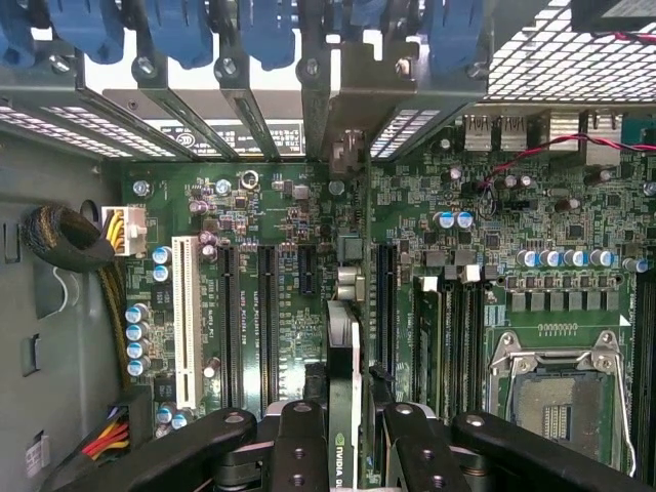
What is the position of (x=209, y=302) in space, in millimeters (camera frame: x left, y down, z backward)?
(61, 27, -209)

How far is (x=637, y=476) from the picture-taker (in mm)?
222

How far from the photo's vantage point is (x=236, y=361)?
0.21 metres

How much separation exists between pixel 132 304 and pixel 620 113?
253mm

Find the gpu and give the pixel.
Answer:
(343, 343)

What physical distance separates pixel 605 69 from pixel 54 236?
8.04 inches

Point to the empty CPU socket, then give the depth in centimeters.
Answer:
(559, 401), 21.9 centimeters

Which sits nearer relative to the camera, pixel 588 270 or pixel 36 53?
pixel 36 53

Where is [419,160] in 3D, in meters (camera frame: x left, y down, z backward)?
(-0.048, -0.047, -0.211)

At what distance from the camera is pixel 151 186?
206mm

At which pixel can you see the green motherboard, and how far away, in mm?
(277,205), 210 mm

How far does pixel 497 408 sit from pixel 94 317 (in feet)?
0.70

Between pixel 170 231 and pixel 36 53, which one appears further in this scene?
pixel 170 231

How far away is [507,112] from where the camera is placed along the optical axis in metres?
0.18

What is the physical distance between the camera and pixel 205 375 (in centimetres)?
20.6

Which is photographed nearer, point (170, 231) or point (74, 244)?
point (74, 244)

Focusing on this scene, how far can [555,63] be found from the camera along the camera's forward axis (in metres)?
0.13

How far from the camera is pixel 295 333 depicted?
0.699 ft

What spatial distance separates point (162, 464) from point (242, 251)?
0.14 metres

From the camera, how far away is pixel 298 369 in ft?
0.70
